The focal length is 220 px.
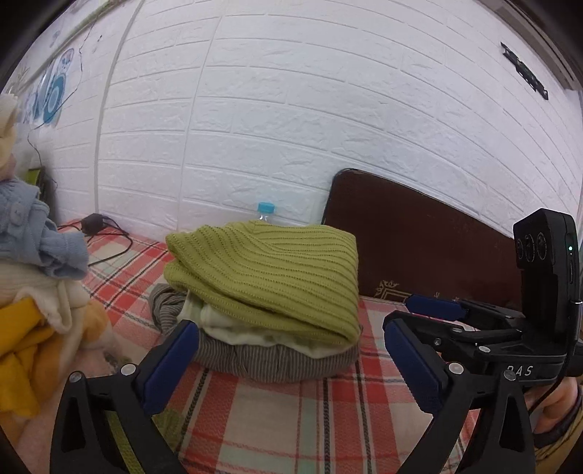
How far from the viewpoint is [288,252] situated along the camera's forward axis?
25.7cm

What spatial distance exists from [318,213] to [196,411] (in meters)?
0.401

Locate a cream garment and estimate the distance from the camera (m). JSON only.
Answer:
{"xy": [233, 328], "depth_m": 0.229}

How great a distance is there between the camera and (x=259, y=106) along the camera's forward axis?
0.376 m

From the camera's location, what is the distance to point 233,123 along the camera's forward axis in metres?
0.394

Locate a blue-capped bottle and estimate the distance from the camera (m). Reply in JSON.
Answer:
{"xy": [266, 210], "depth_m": 0.431}

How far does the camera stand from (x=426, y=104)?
32.0cm

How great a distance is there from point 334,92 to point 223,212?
0.343 metres

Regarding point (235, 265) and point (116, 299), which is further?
point (116, 299)

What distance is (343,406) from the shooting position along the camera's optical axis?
0.737 feet

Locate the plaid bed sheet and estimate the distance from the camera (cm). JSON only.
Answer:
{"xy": [277, 419], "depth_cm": 20.1}

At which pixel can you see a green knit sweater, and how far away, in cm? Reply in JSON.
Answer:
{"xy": [270, 274], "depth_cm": 22.6}

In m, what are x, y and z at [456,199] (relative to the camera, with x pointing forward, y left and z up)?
(0.386, -0.358, 0.120)

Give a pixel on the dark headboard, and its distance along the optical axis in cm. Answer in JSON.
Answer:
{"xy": [419, 237], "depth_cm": 40.3}

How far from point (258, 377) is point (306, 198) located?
339mm

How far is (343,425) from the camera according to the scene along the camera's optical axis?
201 millimetres

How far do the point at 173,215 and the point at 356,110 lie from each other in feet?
1.528

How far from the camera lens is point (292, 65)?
0.327m

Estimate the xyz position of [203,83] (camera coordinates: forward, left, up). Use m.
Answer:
(0.353, 0.194, 0.371)

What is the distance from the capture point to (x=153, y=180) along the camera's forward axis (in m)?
0.455

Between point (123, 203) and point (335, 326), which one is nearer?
point (335, 326)

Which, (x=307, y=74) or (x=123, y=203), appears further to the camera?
(x=123, y=203)

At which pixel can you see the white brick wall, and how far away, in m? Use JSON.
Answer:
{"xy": [292, 109], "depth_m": 0.373}
